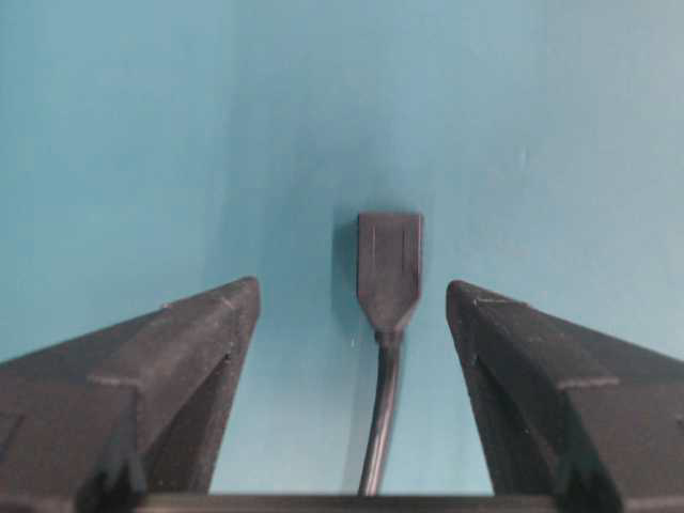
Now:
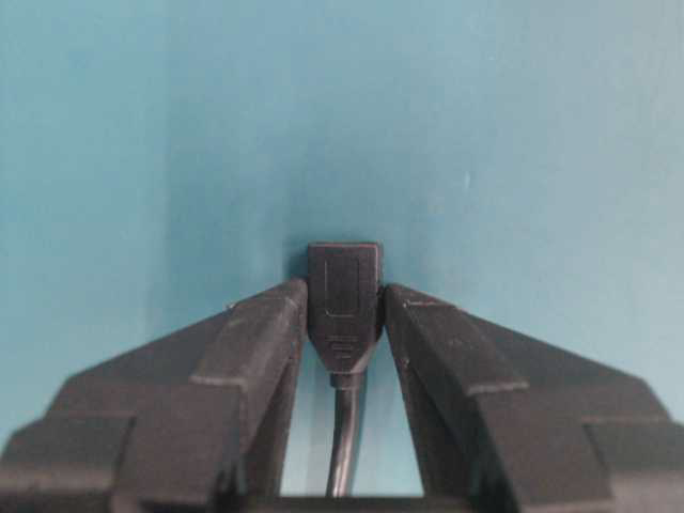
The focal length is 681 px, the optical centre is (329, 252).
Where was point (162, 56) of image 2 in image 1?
[246, 36]
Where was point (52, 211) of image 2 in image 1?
[139, 167]
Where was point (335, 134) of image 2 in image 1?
[394, 109]
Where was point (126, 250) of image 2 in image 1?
[203, 204]
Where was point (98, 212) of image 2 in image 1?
[180, 170]
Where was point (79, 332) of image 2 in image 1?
[156, 276]
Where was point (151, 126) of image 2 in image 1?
[232, 96]
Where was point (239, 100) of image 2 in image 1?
[311, 78]
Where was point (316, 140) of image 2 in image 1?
[377, 115]
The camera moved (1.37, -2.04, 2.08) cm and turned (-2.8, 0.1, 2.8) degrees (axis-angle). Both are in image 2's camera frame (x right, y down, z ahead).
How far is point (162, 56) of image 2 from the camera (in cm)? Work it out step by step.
In image 1: (246, 36)
Lens distortion: small
Without the rotation = (246, 36) rotated by (2.8, -0.1, -2.8) degrees = (232, 3)
Parallax in x = 232 - 162 = 70 px
Pixels from centre = 232 - 329 = -97 px
Depth = (focal length * move right - pixels from centre * move ahead) / parallax = (681 * 1.37 - (-97) * 2.08) / 70 = (932.97 - (-201.76)) / 70 = 1134.73 / 70 = 16.2 cm
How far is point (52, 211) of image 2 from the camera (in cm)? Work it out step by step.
In image 1: (139, 167)
Lens distortion: small
Without the rotation = (139, 167) rotated by (2.8, -0.1, -2.8) degrees = (132, 142)
Parallax in x = 132 - 52 = 80 px
Pixels from centre = 132 - 329 = -197 px
Depth = (focal length * move right - pixels from centre * move ahead) / parallax = (681 * 1.37 - (-197) * 2.08) / 80 = (932.97 - (-409.76)) / 80 = 1342.73 / 80 = 16.8 cm
